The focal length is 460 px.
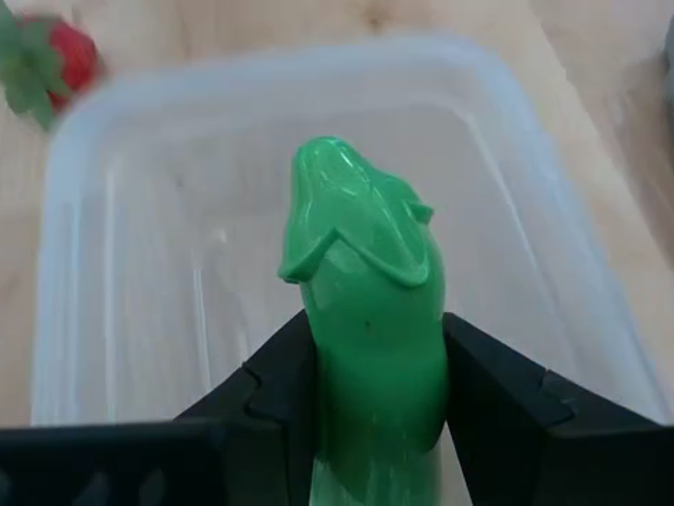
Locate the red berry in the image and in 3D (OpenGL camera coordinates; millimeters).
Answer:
(54,59), at (-104, 71, -169)

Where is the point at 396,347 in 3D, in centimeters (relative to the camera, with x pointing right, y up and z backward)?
(1.1, -1.8, -8.4)

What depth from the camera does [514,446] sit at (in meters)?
0.067

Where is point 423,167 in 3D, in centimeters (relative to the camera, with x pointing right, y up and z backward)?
(3.0, 2.9, -15.7)

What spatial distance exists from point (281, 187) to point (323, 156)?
0.079 metres

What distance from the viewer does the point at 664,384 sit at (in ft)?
0.469

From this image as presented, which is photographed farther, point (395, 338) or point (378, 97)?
point (378, 97)

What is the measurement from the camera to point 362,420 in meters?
0.086

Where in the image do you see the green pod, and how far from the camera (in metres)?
(361, 267), 0.084 metres

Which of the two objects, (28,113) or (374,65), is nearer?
(374,65)

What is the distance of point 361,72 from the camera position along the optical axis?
5.11 inches

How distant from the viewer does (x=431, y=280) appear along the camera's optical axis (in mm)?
86

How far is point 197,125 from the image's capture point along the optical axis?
128 mm

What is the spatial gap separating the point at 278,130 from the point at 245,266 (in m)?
0.048

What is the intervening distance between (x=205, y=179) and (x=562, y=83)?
0.505 ft

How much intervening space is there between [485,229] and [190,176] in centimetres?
11.1

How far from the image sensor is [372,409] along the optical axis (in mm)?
85

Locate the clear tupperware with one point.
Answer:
(115, 211)

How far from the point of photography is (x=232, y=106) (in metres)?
0.128
